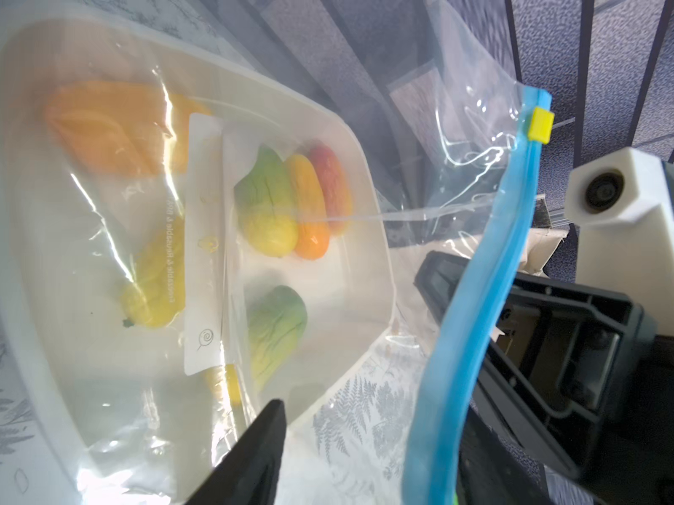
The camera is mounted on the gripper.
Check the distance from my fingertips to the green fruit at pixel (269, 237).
About 23 cm.
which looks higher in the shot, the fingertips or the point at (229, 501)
The fingertips.
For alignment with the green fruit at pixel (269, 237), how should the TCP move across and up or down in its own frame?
Left: 10 cm and down: 3 cm.
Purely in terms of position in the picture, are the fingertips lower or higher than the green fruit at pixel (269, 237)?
Lower.
